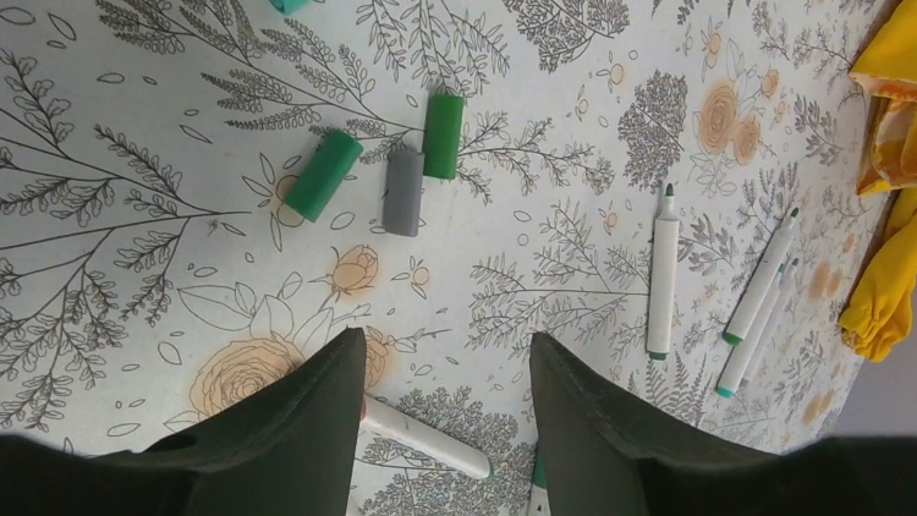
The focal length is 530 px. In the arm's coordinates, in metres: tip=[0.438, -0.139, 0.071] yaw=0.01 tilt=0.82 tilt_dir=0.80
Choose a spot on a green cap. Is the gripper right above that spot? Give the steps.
Green cap: pixel (324, 173)
Where the gripper would land: (352, 282)
Offset right in the image ≈ -0.012 m
Offset up in the image ≈ 0.043 m
Image right, in the arm's axes = (cos(yaw), sin(yaw)) = (cos(0.01), sin(0.01)) = (1.000, 0.010)
Image up, in the arm's axes = (-sin(yaw), cos(yaw)) = (-0.010, 1.000)
Move = offset right × image right + offset up × image up = -0.012 × (1.000, 0.010) + 0.043 × (-0.010, 1.000) = (-0.012, 0.043) m
Goal = tip + move = (0.438, -0.139) + (-0.012, 0.043) = (0.426, -0.096) m
Length of the move = √((-0.012)² + 0.043²) = 0.045 m
Lined up (within 0.02 m)? 0.045 ≥ 0.02, so no
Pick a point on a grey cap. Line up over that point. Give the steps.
Grey cap: pixel (400, 220)
Where the gripper would land: (352, 282)
Offset right in the image ≈ 0.017 m
Offset up in the image ≈ 0.023 m
Image right, in the arm's axes = (cos(yaw), sin(yaw)) = (cos(0.01), sin(0.01)) = (1.000, 0.010)
Image up, in the arm's axes = (-sin(yaw), cos(yaw)) = (-0.010, 1.000)
Move = offset right × image right + offset up × image up = 0.017 × (1.000, 0.010) + 0.023 × (-0.010, 1.000) = (0.017, 0.023) m
Goal = tip + move = (0.438, -0.139) + (0.017, 0.023) = (0.455, -0.116) m
Length of the move = √(0.017² + 0.023²) = 0.029 m
Lined up already (within 0.02 m)? 0.029 ≥ 0.02, so no
